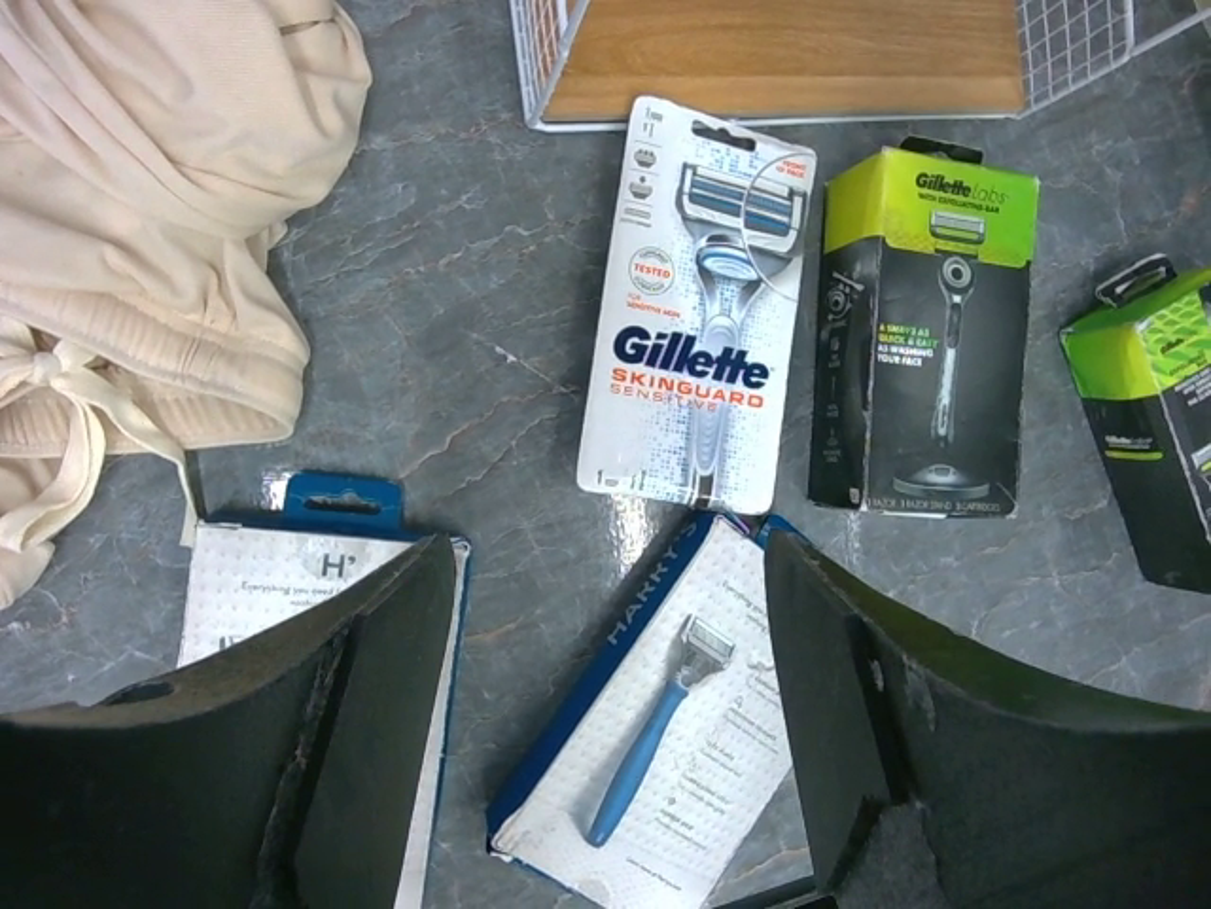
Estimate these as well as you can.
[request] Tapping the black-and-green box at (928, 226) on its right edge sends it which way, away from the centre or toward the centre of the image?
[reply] toward the centre
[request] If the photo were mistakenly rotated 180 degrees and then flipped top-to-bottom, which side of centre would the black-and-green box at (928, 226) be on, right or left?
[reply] left
